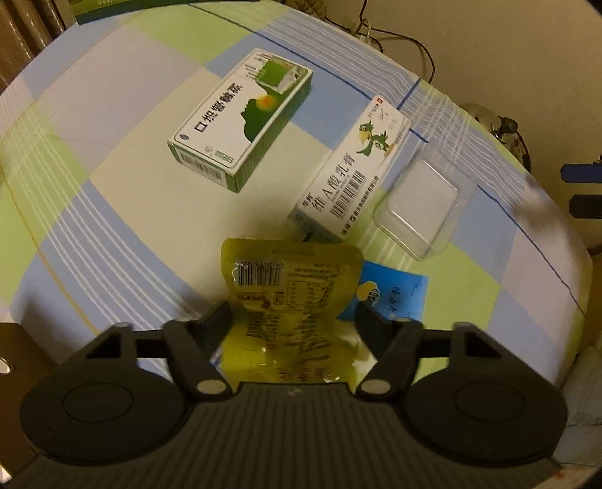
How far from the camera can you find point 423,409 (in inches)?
1.87

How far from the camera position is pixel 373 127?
196 mm

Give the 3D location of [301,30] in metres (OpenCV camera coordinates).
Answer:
(0.007, -0.231, 0.251)

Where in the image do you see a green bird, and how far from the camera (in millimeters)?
(377, 141), 194 millimeters

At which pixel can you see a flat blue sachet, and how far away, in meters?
[395, 293], 0.188 meters

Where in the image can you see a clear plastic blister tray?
[421,202]

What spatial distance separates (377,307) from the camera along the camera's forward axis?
184 mm

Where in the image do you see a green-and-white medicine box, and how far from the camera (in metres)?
(240, 116), 0.177 metres

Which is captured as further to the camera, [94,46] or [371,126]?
[94,46]

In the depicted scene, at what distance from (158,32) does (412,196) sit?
32.6cm

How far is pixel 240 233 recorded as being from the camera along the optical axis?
19.0 centimetres

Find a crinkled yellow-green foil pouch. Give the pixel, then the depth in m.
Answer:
(290, 286), 0.151 m

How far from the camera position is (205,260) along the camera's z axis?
182 mm

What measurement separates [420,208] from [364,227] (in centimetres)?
5.6

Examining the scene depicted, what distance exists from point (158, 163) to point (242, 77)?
91 mm

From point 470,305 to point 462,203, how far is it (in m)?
0.092

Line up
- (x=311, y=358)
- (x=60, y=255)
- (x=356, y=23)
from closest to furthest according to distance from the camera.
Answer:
(x=311, y=358)
(x=60, y=255)
(x=356, y=23)

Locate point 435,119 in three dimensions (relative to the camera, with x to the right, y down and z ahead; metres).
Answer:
(0.144, -0.121, 0.243)

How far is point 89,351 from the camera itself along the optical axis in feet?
0.221

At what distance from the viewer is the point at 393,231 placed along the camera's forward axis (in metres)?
0.206

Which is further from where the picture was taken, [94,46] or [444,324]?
[94,46]

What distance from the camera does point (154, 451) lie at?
0.037 m
